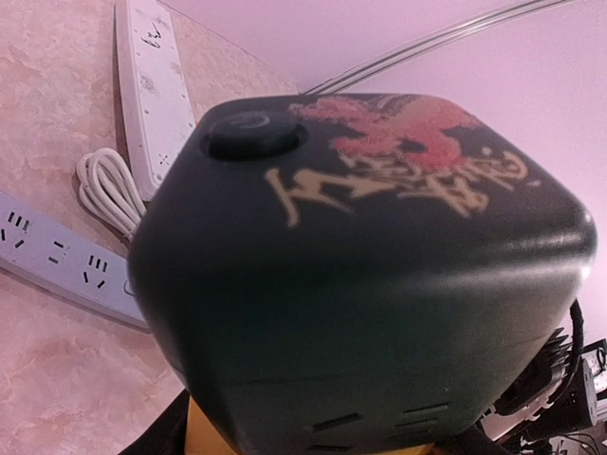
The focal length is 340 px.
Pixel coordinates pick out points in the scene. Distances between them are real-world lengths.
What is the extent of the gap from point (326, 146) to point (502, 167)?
0.028 meters

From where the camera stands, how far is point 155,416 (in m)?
0.237

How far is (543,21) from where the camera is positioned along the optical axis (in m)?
0.588

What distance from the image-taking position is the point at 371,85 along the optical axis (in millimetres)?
818

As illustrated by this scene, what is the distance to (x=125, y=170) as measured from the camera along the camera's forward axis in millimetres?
247

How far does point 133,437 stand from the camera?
0.211 meters

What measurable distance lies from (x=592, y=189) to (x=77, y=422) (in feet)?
3.089

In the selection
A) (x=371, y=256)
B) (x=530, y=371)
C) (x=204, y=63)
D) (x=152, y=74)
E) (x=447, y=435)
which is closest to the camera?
(x=371, y=256)

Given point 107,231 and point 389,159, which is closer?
point 389,159

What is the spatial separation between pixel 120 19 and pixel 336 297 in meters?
0.438

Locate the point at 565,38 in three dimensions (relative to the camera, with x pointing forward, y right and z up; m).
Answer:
(0.565, 0.658, 0.479)

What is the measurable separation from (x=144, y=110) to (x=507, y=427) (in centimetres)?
38.2

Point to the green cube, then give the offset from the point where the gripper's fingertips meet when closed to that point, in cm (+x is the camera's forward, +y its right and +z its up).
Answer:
(360, 266), offset (-6.0, 0.5, 4.7)

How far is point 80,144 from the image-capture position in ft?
0.839

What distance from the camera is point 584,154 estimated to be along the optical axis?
1.871 ft

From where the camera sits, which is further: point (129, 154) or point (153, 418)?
point (129, 154)

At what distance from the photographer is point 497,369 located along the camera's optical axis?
46mm

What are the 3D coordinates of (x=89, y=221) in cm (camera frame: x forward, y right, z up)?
(24.7, -18.4, 0.6)
